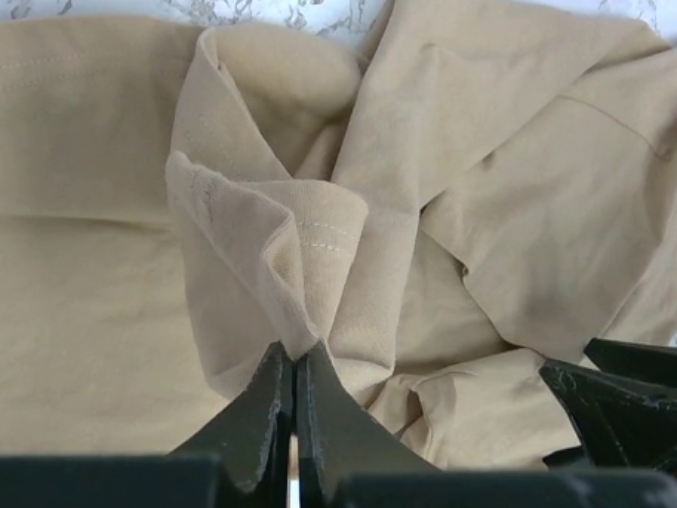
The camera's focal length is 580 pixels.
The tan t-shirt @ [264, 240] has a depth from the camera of 6.2 inches.
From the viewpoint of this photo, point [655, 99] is 17.0 inches away.
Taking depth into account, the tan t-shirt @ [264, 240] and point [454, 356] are 9.4 inches apart.
